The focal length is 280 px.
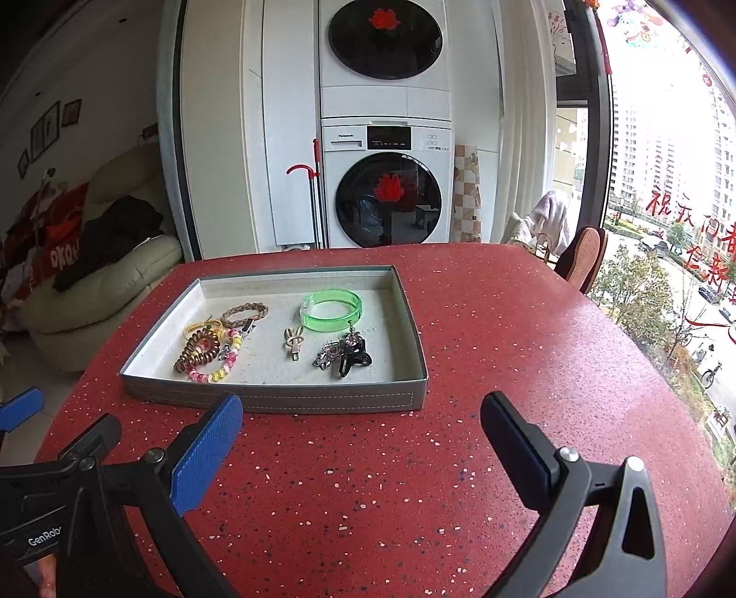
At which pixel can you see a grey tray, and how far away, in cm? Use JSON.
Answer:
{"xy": [276, 398], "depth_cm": 20.5}

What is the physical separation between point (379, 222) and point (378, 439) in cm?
120.0

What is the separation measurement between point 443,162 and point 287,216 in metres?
0.780

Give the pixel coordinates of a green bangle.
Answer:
(331,308)

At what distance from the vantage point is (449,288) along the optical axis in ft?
1.281

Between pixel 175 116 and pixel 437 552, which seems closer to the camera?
pixel 437 552

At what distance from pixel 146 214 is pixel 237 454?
4.443ft

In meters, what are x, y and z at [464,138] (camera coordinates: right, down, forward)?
(0.534, -0.900, 1.175)

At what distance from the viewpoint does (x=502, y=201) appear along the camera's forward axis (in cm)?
110.2

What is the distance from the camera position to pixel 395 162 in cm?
111.9

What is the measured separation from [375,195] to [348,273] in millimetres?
963

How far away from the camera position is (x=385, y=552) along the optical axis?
12.4 cm

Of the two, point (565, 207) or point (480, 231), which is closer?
point (565, 207)

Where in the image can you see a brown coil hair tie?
(197,350)

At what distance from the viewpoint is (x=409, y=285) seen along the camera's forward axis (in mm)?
400

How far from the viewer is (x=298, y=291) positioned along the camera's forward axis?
1.262ft

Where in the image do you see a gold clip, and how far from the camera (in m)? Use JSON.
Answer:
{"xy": [295, 343], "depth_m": 0.283}

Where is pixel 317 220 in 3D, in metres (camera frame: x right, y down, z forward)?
(-0.172, -0.373, 1.074)

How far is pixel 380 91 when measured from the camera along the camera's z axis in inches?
36.73

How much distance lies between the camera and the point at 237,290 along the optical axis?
0.381m

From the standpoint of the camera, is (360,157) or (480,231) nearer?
(360,157)
